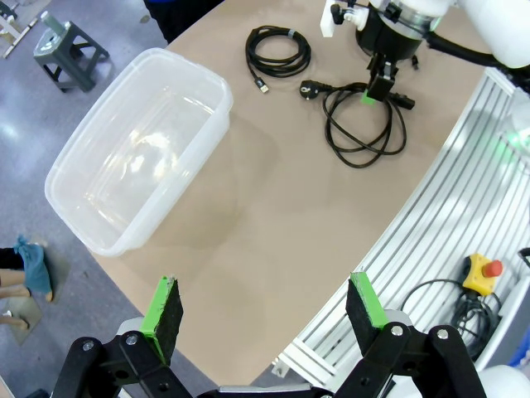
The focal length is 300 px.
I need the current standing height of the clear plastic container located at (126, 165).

Around 11.4 centimetres.

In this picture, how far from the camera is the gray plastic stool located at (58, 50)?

Around 124.4 centimetres.

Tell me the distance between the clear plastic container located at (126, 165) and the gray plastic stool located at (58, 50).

Around 138.3 centimetres.

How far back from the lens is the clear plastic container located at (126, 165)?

Around 53.6 centimetres.

